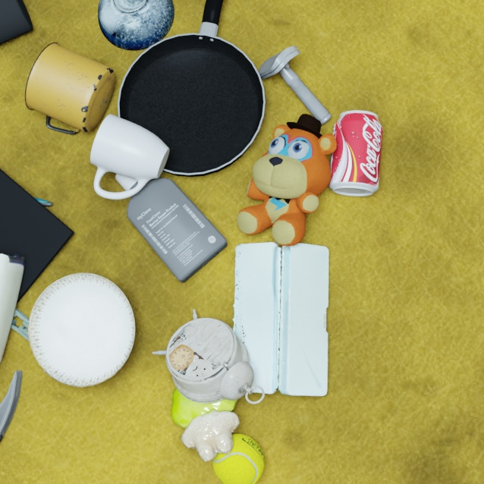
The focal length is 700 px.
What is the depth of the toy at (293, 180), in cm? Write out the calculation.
Opposite edges: (311, 115), (255, 234)
Physical size ≈ 17.5 cm
Size in the image = √((311 − 255)² + (234 − 115)²) = 132 px
Distance = focal length × physical size / size in the image = 700 × 17.5 / 132 = 92.8 cm
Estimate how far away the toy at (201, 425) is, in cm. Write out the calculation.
Opposite edges: (174, 390), (228, 453)
Physical size ≈ 10.6 cm
Size in the image = √((228 − 174)² + (453 − 390)²) = 83 px
Distance = focal length × physical size / size in the image = 700 × 10.6 / 83 = 89.4 cm
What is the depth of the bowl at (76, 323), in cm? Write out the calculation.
Opposite edges: (81, 272), (81, 387)
Physical size ≈ 15.4 cm
Size in the image = 387 − 272 = 115 px
Distance = focal length × physical size / size in the image = 700 × 15.4 / 115 = 93.7 cm
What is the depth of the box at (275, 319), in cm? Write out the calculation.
Opposite edges: (273, 242), (271, 393)
Physical size ≈ 20.0 cm
Size in the image = √((273 − 271)² + (393 − 242)²) = 151 px
Distance = focal length × physical size / size in the image = 700 × 20.0 / 151 = 92.7 cm
